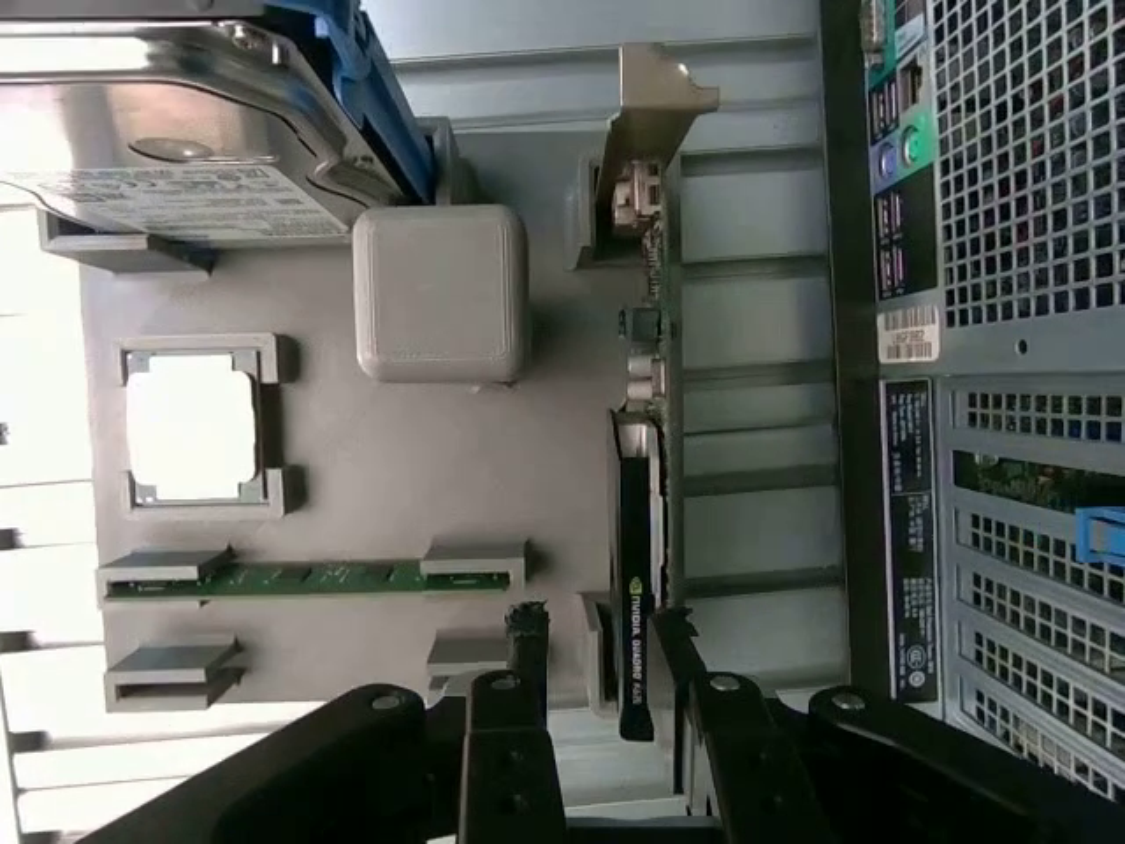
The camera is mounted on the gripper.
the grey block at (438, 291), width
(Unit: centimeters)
About 2.9 centimeters.
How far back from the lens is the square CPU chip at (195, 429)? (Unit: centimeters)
About 23.7 centimeters.
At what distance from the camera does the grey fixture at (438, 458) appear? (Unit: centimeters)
About 25.6 centimeters.
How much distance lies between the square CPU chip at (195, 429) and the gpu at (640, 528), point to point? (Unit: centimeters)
About 15.8 centimeters.
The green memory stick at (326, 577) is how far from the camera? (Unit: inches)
About 9.5 inches.
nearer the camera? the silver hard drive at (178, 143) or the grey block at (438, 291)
The grey block.
